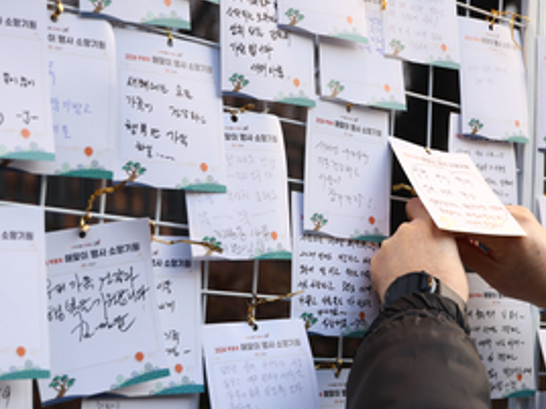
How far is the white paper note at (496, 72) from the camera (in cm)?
124.4
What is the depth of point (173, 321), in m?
0.935
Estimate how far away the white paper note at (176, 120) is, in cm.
93.8
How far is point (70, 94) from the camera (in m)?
0.879
